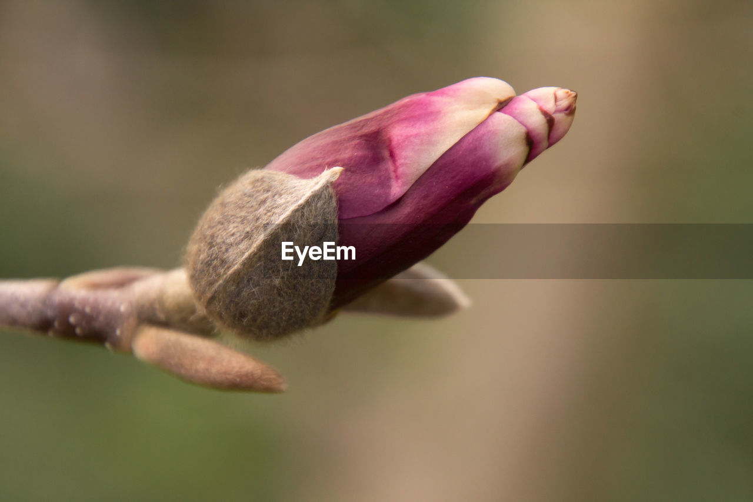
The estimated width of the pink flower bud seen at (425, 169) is 1.7 centimetres.
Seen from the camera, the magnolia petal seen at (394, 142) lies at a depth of 9.5 centimetres.
